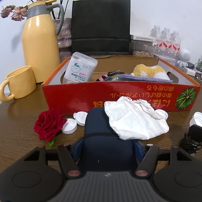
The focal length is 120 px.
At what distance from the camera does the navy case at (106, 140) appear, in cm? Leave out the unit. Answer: 12.5
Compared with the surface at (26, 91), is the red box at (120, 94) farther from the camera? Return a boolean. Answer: False
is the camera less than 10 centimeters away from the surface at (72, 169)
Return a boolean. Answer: True
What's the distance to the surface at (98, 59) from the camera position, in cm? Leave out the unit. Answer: 37.9
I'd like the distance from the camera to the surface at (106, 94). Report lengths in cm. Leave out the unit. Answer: 19.3
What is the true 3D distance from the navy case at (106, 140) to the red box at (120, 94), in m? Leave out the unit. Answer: 0.092
